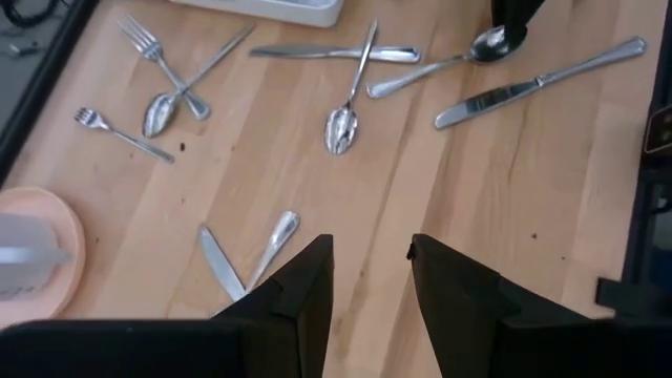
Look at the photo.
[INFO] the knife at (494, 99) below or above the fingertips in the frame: above
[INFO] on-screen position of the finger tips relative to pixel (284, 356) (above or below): above
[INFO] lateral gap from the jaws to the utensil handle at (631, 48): 300 mm to the right
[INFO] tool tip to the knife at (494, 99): 327 mm
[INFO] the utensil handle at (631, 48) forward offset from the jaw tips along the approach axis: 293 mm
